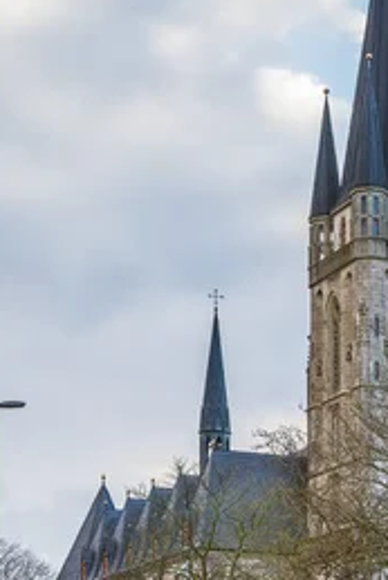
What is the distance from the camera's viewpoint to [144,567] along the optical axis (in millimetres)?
66067

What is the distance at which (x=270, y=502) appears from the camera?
2492 inches

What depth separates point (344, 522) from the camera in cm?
4130

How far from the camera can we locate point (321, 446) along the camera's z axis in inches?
2496

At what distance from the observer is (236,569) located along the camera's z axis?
5975cm

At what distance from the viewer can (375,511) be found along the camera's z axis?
38.9 meters

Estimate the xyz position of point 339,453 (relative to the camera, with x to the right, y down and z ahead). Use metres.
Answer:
(3.71, 4.17, 47.09)

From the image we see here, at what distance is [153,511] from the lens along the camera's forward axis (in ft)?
259

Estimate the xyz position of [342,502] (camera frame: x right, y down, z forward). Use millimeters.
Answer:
(3426, 4936, 42835)

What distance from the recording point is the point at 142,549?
246ft

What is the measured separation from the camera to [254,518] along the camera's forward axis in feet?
205

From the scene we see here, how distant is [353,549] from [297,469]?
2926cm

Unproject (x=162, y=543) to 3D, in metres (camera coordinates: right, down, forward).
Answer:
(-1.17, 9.42, 68.93)
